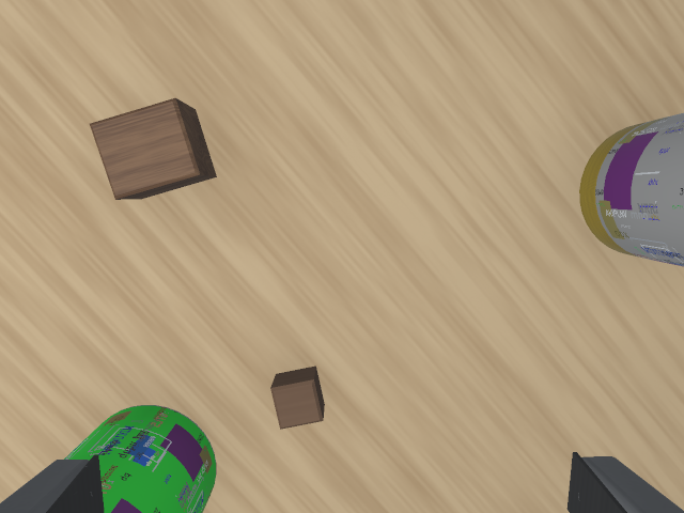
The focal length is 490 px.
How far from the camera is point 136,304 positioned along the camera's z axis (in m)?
0.239

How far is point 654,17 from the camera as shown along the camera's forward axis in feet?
0.727

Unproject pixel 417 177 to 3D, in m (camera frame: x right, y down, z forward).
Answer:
(0.036, -0.037, 0.231)

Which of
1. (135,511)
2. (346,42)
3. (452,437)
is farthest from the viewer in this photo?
(452,437)

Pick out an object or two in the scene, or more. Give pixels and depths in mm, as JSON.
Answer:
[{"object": "block", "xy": [297, 398], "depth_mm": 224}]

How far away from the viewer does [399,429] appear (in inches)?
9.73

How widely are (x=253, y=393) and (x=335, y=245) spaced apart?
86 millimetres

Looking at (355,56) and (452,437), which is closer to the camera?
(355,56)

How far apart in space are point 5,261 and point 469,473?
0.254 metres

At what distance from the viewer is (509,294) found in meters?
0.238

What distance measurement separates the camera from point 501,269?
0.237m

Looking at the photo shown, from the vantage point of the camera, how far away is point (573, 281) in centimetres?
23.7

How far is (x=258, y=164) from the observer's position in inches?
9.07

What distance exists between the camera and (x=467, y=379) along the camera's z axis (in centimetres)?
24.4

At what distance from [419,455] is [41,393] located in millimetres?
194

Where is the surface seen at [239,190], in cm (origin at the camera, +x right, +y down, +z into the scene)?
(-4.9, -3.1, 23.2)

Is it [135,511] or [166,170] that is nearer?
[135,511]

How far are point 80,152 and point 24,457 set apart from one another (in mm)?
159
